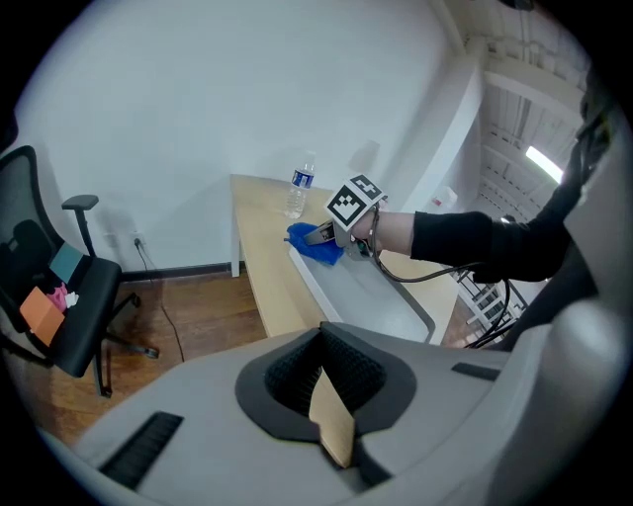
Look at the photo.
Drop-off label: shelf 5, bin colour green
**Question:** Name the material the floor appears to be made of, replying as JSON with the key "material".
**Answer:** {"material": "wood"}

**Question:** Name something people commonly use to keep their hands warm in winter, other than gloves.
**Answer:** Mittens

**Question:** Report the depth value at the cloth at (316, 249). In centimeters, please.
**Answer:** Maybe 34.8 cm.

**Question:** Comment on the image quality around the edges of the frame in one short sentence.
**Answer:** The corners are dark and the view is curved, as with a fisheye lens.

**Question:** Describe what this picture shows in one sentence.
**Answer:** A wide-angle view of a room shows a person's arm with a marker-covered device handling something blue on a light wooden table, with a black office chair off to the left.

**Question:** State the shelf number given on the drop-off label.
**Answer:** Shelf 5

**Question:** Find the distance between the spot at pixel (294, 194) and the camera. In centimeters, please.
**Answer:** Looks like 46.8 cm.

